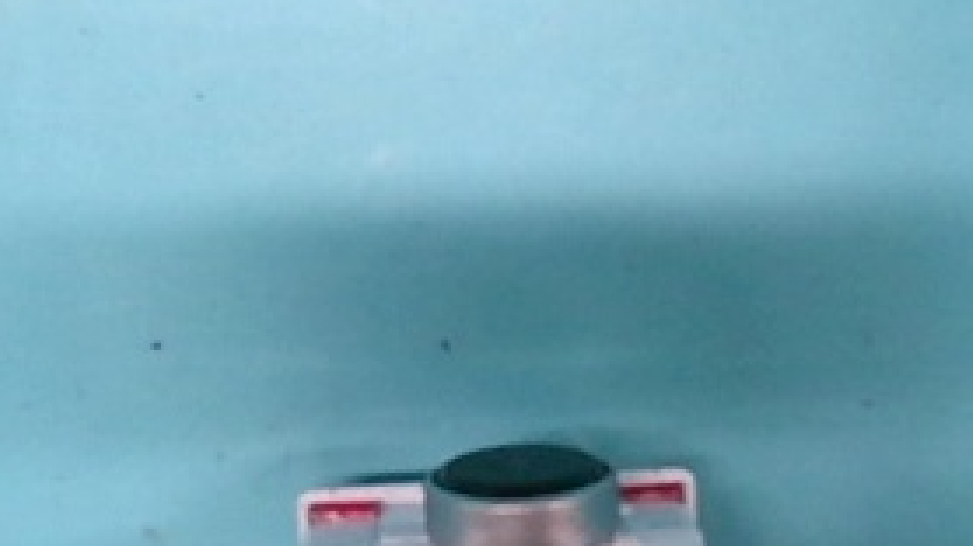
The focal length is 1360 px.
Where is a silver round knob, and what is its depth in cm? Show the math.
Position in the image: (505, 502)
Edges: (425, 502), (617, 502)
Size in the image = 617 − 425 = 192 px
Actual size ≈ 2.2 cm
Depth = focal length × actual size ÷ size in the image = 1360 × 2.2 ÷ 192 = 15.6 cm
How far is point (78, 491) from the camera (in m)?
0.185
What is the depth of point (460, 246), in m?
0.181
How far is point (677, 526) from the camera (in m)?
0.164
